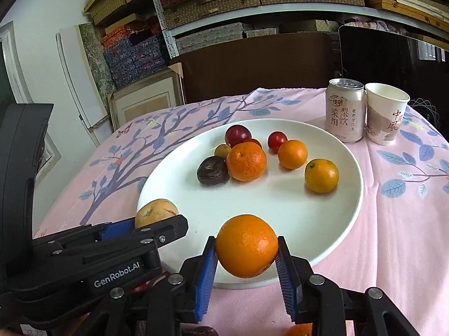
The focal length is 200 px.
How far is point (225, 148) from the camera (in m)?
0.266
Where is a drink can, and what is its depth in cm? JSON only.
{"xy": [345, 95], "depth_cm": 22.7}
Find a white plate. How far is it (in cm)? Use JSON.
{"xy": [313, 223], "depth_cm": 18.5}
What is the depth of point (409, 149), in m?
0.228
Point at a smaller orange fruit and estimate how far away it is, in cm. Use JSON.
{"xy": [322, 173], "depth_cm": 18.8}
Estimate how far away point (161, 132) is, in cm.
43.0
